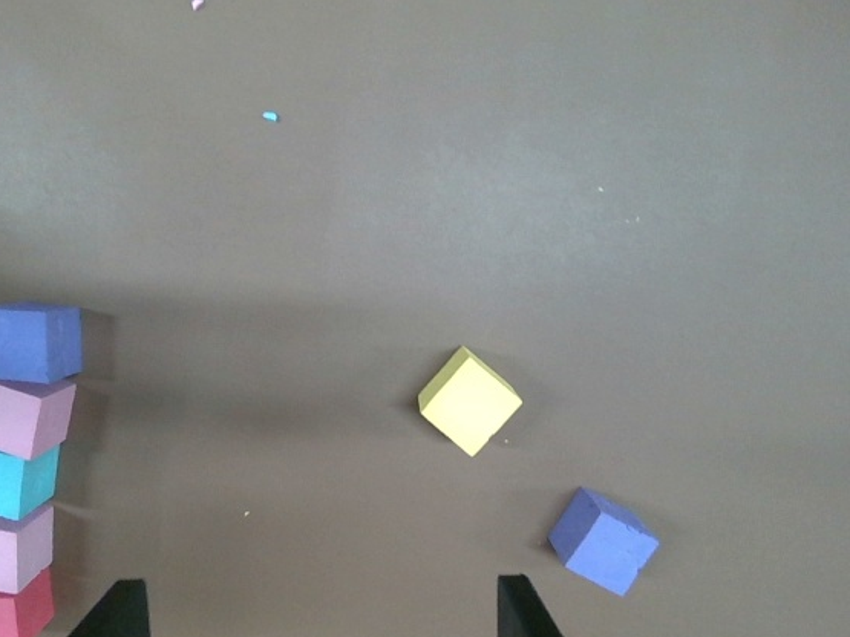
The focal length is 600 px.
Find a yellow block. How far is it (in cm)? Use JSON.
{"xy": [467, 400], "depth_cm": 48.5}
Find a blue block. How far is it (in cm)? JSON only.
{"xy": [31, 339], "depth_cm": 49.7}
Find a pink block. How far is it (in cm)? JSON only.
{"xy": [17, 418], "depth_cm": 51.1}
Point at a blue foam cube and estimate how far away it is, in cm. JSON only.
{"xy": [599, 541], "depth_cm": 50.3}
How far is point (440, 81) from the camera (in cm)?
49.4
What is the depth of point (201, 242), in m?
0.532
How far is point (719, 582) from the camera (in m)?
0.566
